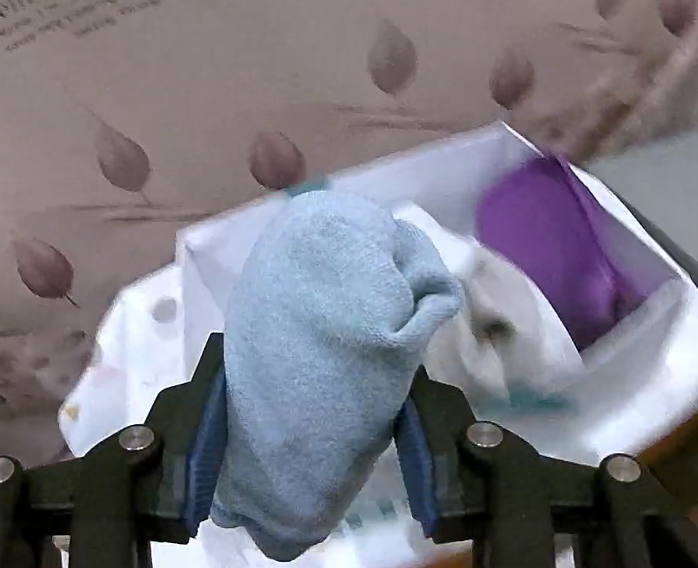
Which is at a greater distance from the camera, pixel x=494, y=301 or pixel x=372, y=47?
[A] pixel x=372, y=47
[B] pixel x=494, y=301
[A]
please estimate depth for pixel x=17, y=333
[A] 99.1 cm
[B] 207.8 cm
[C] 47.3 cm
[C]
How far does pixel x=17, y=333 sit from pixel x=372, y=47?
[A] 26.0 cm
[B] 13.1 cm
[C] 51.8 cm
[C]
